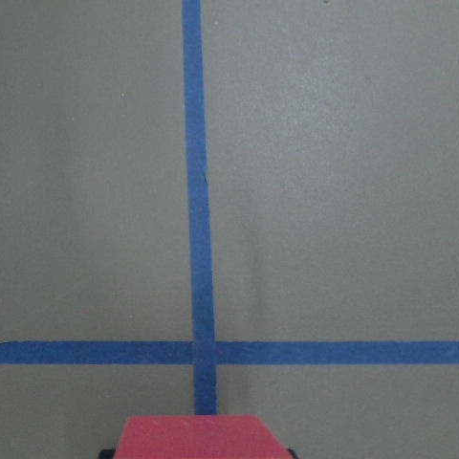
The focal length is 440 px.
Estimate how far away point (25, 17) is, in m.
0.242
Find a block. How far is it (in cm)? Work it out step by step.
Location: (204, 438)
Opposite edges: (120, 437), (274, 437)
Span in the image = 274 − 120 = 154 px
True span ≈ 5.2 cm
Depth = focal length × true span ÷ span in the image = 440 × 5.2 ÷ 154 = 14.9 cm
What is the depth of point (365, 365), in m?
0.196
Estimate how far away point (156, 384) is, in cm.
19.5
